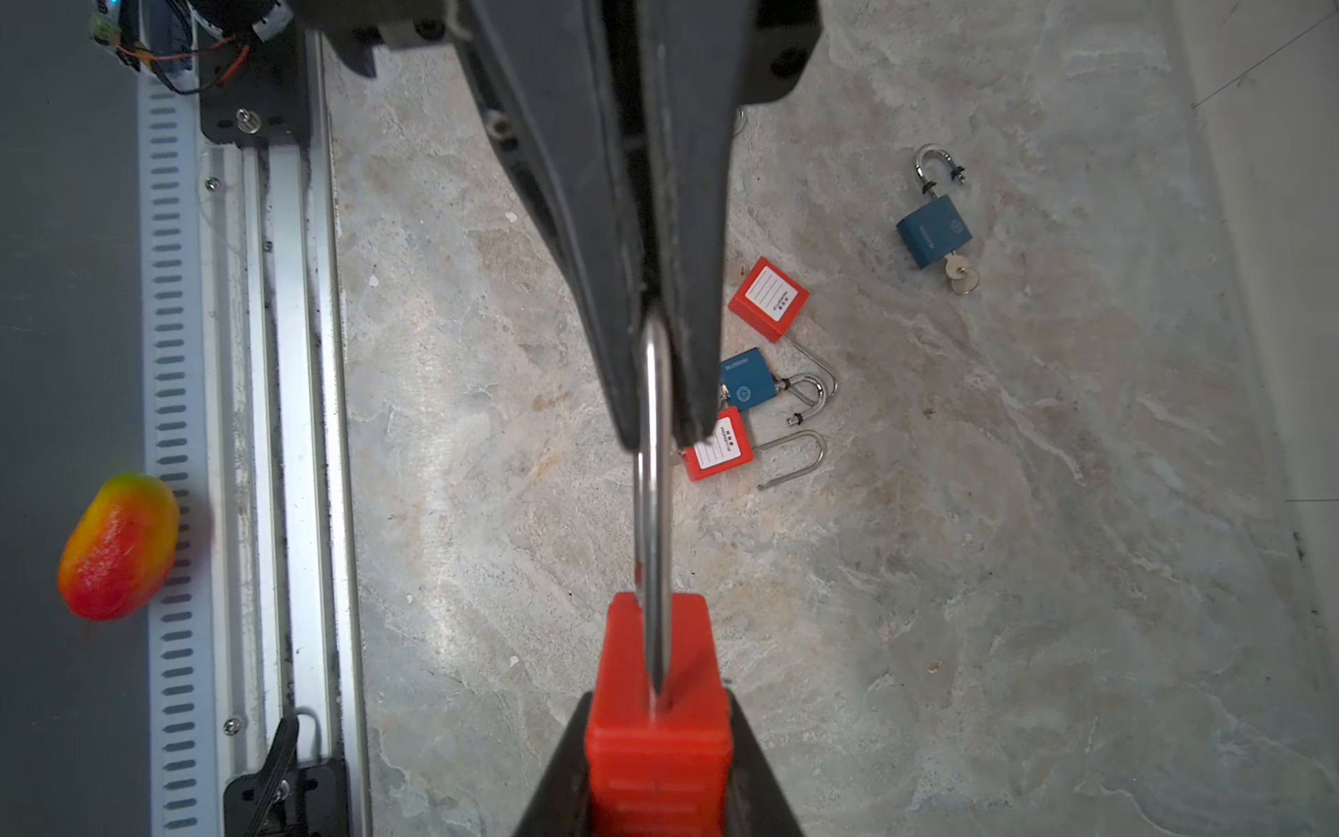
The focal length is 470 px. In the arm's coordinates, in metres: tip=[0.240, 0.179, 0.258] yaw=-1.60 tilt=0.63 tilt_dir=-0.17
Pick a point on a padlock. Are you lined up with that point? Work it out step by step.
Padlock: at (932, 231)
Where the gripper would land if lowered straight down: (640, 720)
Offset right in the image: about 0.247 m
Offset up in the image: about 0.247 m
Image right, in the arm's axes = (cos(yaw), sin(yaw)) = (cos(-1.60), sin(-1.60)) = (-0.029, -1.000)
Image up, in the arm's axes = (-sin(yaw), cos(yaw)) = (1.000, -0.029)
Move = offset right * image right + offset up * image up = 0.247 * (-0.029, -1.000) + 0.247 * (1.000, -0.029) = (0.240, -0.254) m
Target = tip + move = (0.240, 0.179) + (0.240, -0.254) = (0.480, -0.075) m
Distance to move = sqrt(0.240^2 + (-0.254)^2) = 0.349 m
Lined up (within 0.02 m)? 0.349 >= 0.02, so no
